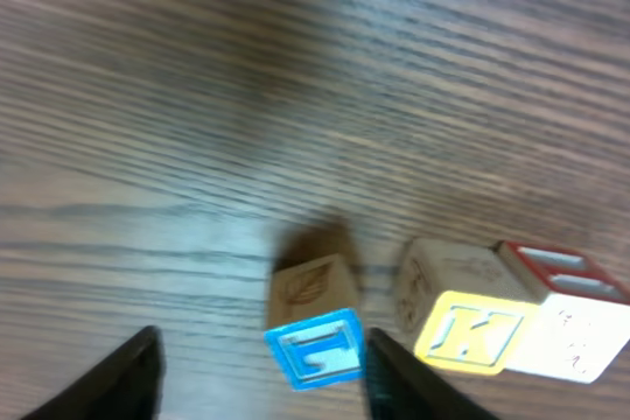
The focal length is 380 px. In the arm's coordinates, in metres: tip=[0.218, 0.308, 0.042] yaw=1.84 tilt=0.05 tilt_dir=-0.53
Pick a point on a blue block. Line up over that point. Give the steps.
Blue block: pixel (316, 344)
Where the gripper would land: (265, 243)
Offset right in the image ≈ 0.017 m
Offset up in the image ≈ -0.017 m
Image right, in the arm's axes = (cos(yaw), sin(yaw)) = (cos(1.84), sin(1.84)) = (-0.266, 0.964)
Image up, in the arm's axes = (-sin(yaw), cos(yaw)) = (-0.964, -0.266)
Move = offset right · image right + offset up · image up = 0.017 · (-0.266, 0.964) + (-0.017) · (-0.964, -0.266) = (0.012, 0.021) m
Goal = tip + move = (0.218, 0.308) + (0.012, 0.021) = (0.230, 0.329) m
Distance to move = √(0.012² + 0.021²) = 0.024 m
Lined up before the move (within 0.02 m)? 0.024 ≥ 0.02, so no
